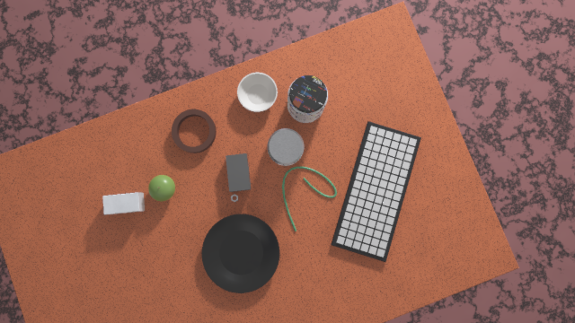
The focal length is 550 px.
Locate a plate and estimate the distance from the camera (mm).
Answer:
[240,253], 1273 mm

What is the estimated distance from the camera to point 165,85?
2164mm

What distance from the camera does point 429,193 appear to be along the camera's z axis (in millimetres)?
1292

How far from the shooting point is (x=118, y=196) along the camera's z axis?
1.237 metres

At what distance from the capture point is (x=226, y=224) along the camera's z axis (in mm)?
1268

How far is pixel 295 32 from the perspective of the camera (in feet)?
7.169

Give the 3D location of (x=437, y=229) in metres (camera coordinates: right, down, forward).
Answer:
(0.346, 0.157, 1.286)

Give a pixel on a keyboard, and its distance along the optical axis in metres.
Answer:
(375, 191), 1.275 metres

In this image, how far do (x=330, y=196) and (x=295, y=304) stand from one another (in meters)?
0.258

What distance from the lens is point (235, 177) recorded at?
1258 millimetres

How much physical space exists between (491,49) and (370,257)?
1295 millimetres

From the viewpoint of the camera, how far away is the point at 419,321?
209.9 centimetres

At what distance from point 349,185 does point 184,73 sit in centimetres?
112.1

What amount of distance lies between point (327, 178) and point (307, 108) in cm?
20.3

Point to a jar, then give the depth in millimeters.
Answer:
(306,99), 1167 millimeters

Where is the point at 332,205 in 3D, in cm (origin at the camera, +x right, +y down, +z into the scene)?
(10.5, 10.3, 128.8)

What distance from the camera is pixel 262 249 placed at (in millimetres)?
1275
